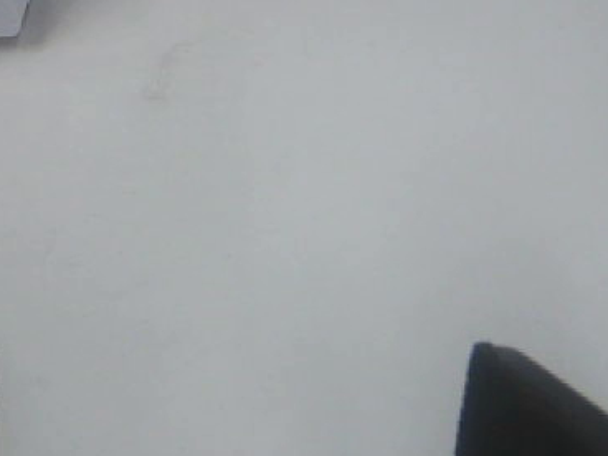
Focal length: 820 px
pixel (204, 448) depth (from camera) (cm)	36.4
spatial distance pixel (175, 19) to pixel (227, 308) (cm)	22.7
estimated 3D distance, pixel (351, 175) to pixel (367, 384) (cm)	12.6
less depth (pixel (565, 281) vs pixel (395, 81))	pixel (565, 281)
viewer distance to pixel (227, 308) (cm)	40.7
